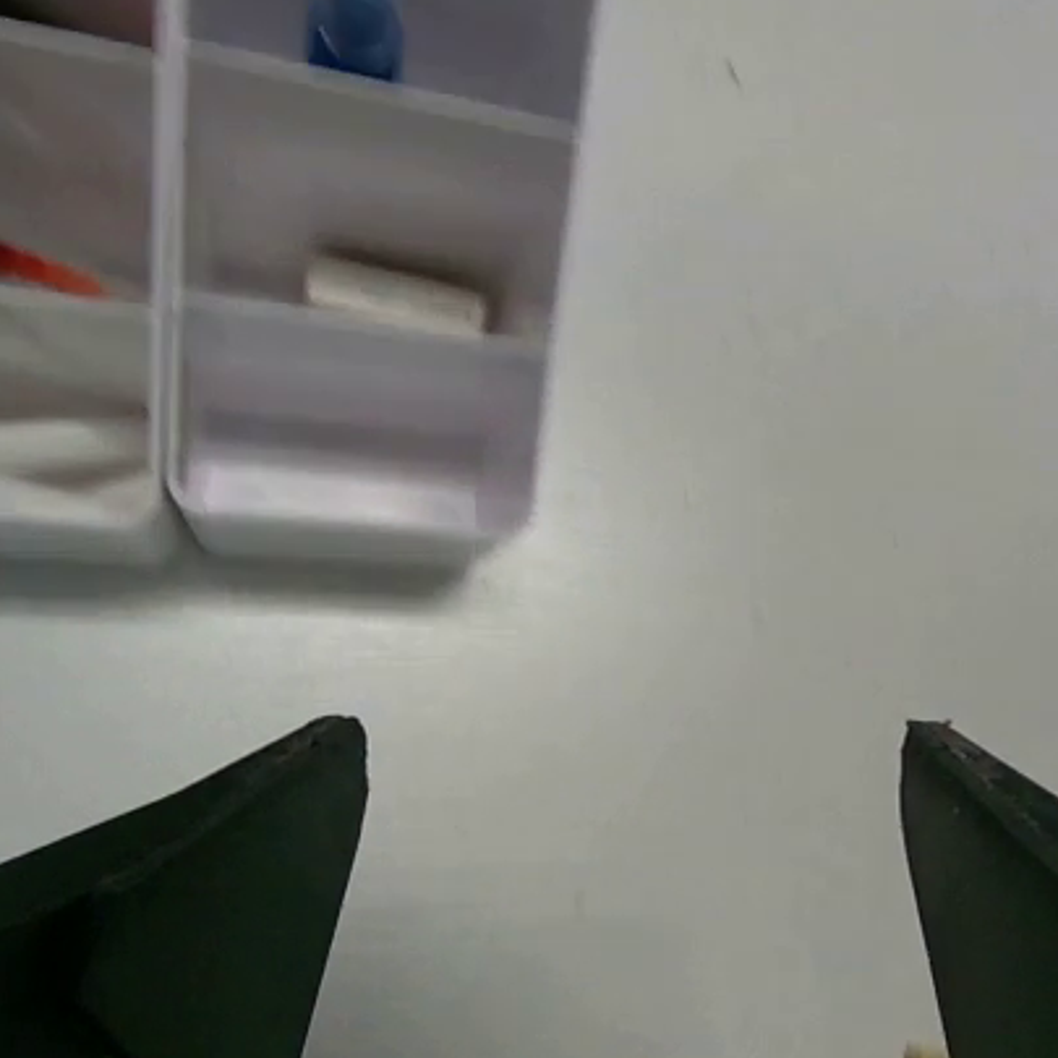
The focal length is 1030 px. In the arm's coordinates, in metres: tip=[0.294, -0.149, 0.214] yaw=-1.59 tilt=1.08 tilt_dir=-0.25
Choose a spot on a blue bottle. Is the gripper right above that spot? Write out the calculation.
Blue bottle: at (356, 35)
Spot straight below the gripper: (400, 762)
Gap right in the picture ≈ -0.037 m
Gap up in the picture ≈ 0.170 m
Picture right, in the arm's axes = (cos(yaw), sin(yaw)) = (cos(-1.59), sin(-1.59)) = (-0.019, -1.000)
Picture up, in the arm's axes = (-sin(yaw), cos(yaw)) = (1.000, -0.019)
Move = gap right * picture right + gap up * picture up = -0.037 * (-0.019, -1.000) + 0.170 * (1.000, -0.019) = (0.171, 0.034) m
Target = tip + move = (0.294, -0.149) + (0.171, 0.034) = (0.465, -0.115) m
Length of the move = sqrt(0.171^2 + 0.034^2) = 0.174 m
Lined up (within 0.02 m)? 0.174 >= 0.02, so no
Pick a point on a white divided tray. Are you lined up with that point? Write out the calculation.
White divided tray: at (152, 139)
Spot straight below the gripper: (400, 762)
Gap right in the picture ≈ -0.081 m
Gap up in the picture ≈ 0.151 m
Picture right, in the arm's axes = (cos(yaw), sin(yaw)) = (cos(-1.59), sin(-1.59)) = (-0.019, -1.000)
Picture up, in the arm's axes = (-sin(yaw), cos(yaw)) = (1.000, -0.019)
Move = gap right * picture right + gap up * picture up = -0.081 * (-0.019, -1.000) + 0.151 * (1.000, -0.019) = (0.153, 0.078) m
Target = tip + move = (0.294, -0.149) + (0.153, 0.078) = (0.447, -0.071) m
Length of the move = sqrt(0.153^2 + 0.078^2) = 0.172 m
Lined up (within 0.02 m)? 0.172 >= 0.02, so no
